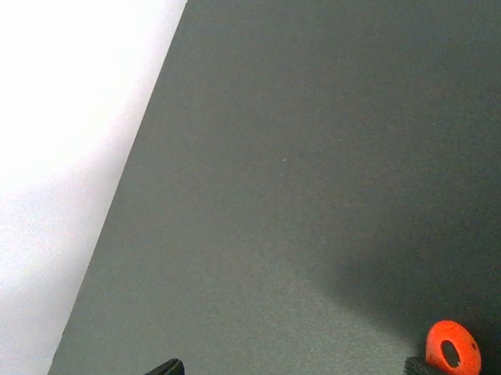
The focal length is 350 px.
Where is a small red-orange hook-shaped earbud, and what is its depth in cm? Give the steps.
Pixel: (454, 356)
Opposite edges: (426, 347), (478, 347)
Span in pixels = 478 - 426 = 52 px
Real span ≈ 1.4 cm
Distance = focal length · real span / span in pixels = 350 · 1.4 / 52 = 9.4 cm
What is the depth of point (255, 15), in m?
0.209
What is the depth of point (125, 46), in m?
0.332
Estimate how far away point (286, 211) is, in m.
0.160
